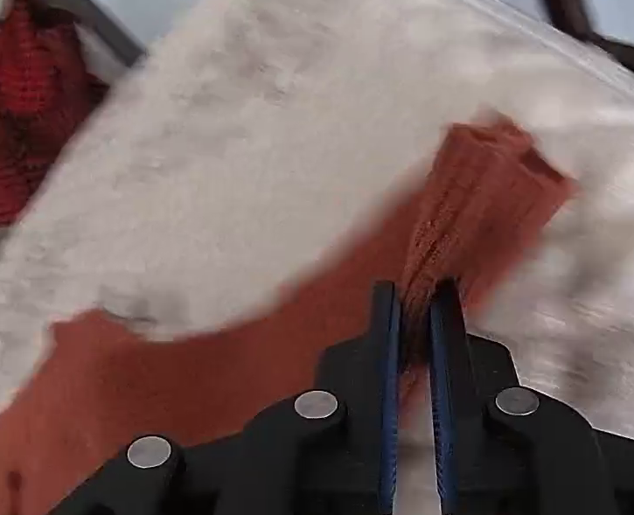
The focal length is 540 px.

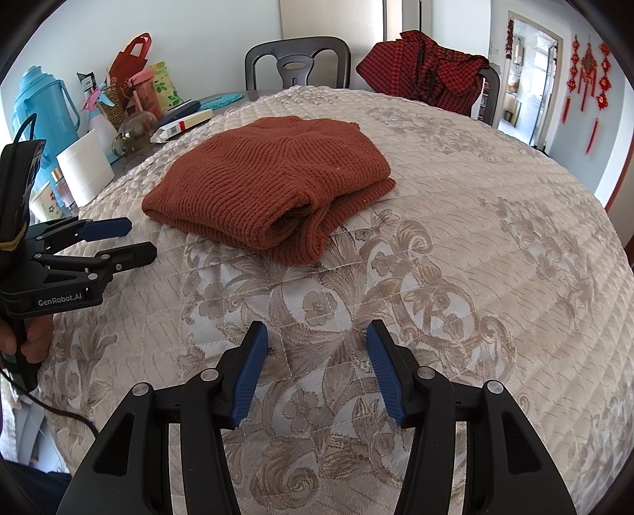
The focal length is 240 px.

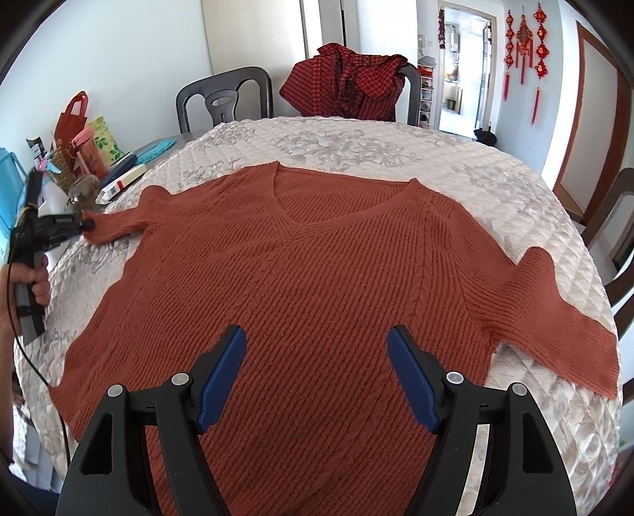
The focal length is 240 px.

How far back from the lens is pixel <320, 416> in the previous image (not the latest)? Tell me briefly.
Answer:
Looks like 9.4 cm.
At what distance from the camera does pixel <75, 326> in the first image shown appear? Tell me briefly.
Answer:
About 27.9 cm from the camera.
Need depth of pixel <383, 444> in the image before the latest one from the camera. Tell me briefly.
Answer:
I'd estimate 8.3 cm.
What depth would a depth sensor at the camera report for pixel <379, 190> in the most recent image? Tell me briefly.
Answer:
I'd estimate 25.3 cm.
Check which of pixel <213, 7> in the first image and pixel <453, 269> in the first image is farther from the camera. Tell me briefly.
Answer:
It would be pixel <213, 7> in the first image.
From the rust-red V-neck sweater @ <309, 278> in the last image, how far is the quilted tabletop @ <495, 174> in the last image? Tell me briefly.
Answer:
My estimate is 35.6 cm.
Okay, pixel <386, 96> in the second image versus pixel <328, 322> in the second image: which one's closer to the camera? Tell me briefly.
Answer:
pixel <328, 322> in the second image
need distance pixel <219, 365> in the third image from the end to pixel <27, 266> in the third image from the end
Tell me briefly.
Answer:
Roughly 37.4 cm.
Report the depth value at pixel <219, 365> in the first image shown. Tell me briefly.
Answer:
About 19.2 cm.
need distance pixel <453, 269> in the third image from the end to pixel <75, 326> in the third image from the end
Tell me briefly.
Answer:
Around 23.5 cm, point to point.
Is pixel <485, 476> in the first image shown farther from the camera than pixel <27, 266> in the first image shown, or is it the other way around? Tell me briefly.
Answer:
pixel <27, 266> in the first image shown
